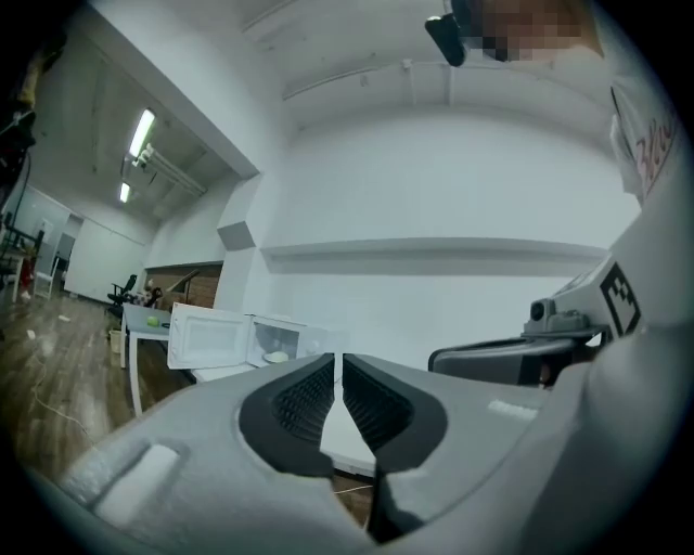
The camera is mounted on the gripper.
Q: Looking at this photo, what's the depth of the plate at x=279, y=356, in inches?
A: 27.5 in
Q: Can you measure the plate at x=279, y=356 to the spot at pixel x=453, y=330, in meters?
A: 0.878 m
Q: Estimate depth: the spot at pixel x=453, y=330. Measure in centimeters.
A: 73.0 cm
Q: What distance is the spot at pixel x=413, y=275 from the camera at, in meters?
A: 0.881 m
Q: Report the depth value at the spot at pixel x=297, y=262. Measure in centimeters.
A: 117.5 cm
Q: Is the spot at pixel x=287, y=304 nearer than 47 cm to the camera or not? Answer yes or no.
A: No
